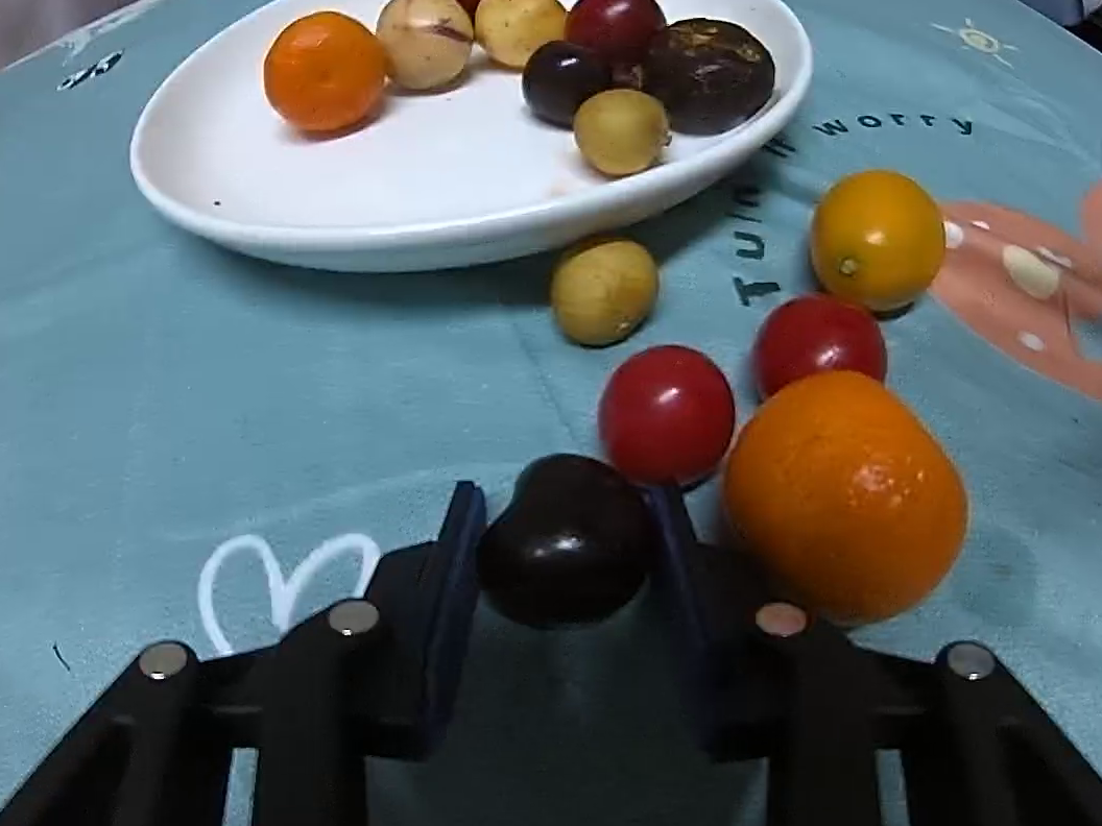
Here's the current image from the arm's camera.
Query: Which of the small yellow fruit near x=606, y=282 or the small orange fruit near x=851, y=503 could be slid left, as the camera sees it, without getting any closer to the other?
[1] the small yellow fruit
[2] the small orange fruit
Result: 1
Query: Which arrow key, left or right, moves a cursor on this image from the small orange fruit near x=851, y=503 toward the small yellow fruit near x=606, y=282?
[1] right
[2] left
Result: 2
